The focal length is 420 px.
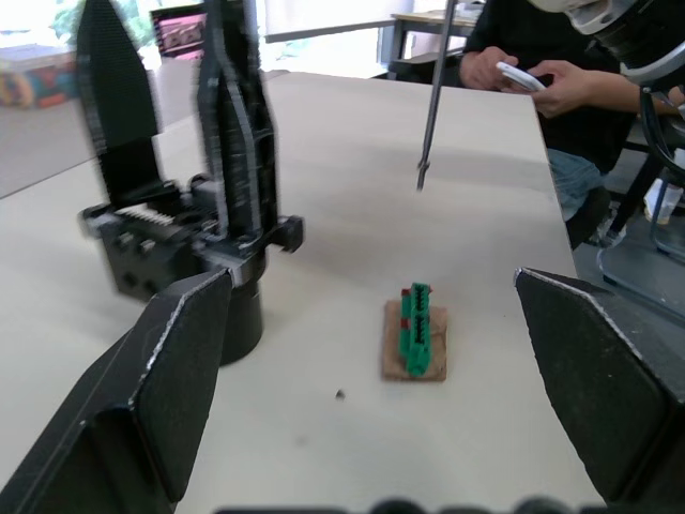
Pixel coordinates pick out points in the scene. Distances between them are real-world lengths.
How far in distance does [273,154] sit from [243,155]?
1.4 centimetres

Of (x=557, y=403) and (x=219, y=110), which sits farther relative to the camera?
(x=219, y=110)

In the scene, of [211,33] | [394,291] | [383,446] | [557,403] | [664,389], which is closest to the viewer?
[664,389]

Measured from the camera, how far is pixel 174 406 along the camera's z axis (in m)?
0.068

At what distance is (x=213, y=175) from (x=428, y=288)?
4.45 inches

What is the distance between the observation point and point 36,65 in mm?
439

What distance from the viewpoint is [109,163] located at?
0.521 ft

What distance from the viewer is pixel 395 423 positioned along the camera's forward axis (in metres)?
0.165

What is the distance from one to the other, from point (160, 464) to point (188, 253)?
9.5cm

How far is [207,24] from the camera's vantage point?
12.0 centimetres

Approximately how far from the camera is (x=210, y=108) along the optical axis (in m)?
0.128

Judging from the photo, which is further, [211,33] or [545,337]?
[211,33]

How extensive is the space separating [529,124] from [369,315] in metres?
0.419

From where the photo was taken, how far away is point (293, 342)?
0.652 ft

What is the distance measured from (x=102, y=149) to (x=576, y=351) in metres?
0.163

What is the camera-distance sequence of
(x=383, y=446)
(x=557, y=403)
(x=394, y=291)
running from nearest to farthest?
1. (x=557, y=403)
2. (x=383, y=446)
3. (x=394, y=291)

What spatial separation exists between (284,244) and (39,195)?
0.840 ft

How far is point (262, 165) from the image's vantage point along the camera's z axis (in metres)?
0.143

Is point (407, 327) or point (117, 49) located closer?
point (117, 49)

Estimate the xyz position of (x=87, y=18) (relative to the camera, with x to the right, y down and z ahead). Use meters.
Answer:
(-0.083, -0.077, 0.134)

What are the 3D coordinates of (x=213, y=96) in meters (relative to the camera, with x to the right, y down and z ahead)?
(-0.039, -0.048, 0.126)

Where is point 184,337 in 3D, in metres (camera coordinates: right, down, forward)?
(-0.028, 0.014, 0.073)

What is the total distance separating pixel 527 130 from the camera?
493 millimetres
